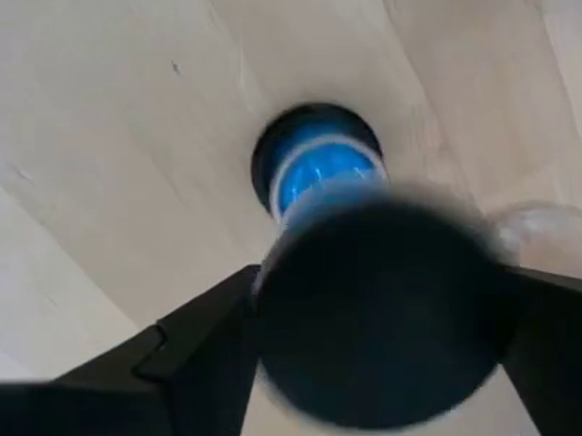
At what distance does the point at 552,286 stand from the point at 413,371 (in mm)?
30

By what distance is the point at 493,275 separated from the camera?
83mm

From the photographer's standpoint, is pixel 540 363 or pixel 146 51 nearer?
pixel 540 363

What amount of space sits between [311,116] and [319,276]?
0.297ft

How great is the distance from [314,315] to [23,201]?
0.131 metres

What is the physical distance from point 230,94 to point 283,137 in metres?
0.023

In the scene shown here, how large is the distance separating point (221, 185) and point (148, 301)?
0.057m

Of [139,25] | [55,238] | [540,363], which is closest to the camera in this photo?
[540,363]

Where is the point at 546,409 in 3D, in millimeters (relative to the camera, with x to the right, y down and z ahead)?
(44, 33, 78)

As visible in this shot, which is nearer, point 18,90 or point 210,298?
point 210,298

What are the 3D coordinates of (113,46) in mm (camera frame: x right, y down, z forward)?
(-55, -54, 151)

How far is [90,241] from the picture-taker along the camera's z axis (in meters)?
0.178

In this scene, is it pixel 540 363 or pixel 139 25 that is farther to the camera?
pixel 139 25

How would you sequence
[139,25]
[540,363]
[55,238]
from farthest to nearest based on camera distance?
1. [55,238]
2. [139,25]
3. [540,363]

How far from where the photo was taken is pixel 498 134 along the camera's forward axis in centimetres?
17.0

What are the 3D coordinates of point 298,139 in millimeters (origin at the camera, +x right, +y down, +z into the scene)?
(3, -27, 159)

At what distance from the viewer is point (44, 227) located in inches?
6.88

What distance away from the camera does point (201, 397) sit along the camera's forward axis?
0.234 feet

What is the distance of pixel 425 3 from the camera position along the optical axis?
0.149 m

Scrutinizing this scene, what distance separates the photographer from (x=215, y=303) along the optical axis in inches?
3.34

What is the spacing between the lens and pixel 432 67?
0.158 metres

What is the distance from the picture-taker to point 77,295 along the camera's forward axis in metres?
0.187
